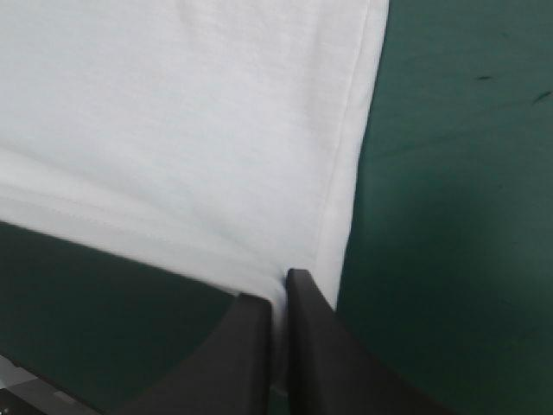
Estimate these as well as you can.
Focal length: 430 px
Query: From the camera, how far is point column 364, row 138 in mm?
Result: 160
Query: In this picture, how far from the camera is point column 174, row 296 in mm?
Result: 187
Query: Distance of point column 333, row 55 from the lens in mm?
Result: 163
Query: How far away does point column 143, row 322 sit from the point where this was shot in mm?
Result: 193
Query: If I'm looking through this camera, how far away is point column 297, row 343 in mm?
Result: 85
